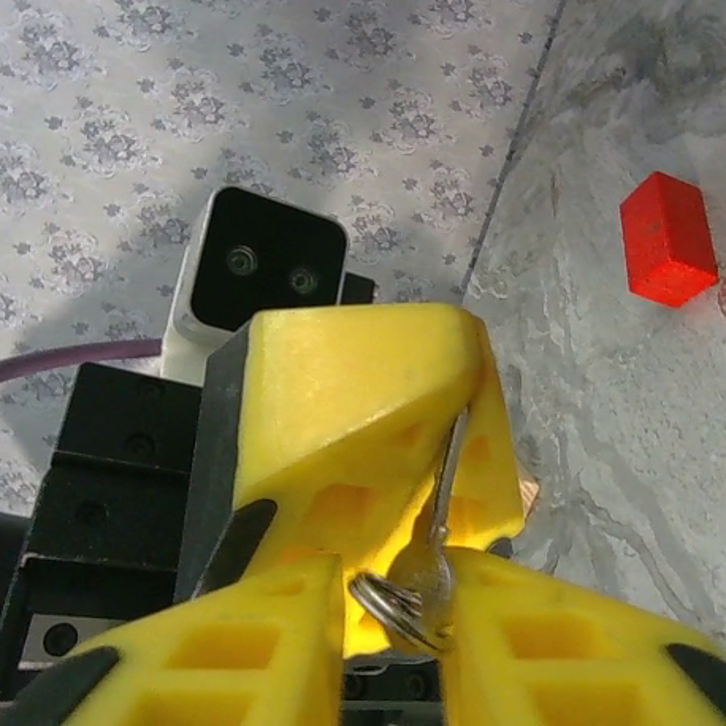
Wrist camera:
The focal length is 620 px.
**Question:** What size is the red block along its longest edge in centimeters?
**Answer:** 7.0

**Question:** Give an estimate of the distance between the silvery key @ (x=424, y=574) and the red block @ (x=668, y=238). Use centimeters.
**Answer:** 25.6

